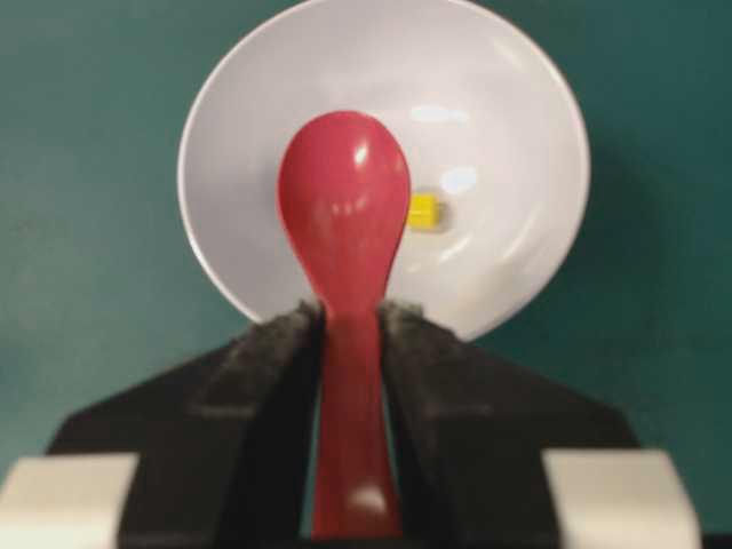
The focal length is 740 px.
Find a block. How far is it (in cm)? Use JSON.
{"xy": [424, 212], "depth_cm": 31.0}
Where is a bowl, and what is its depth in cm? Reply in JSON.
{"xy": [503, 138], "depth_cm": 31.8}
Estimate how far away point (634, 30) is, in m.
0.356
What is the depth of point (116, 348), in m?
0.324
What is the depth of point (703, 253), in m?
0.320
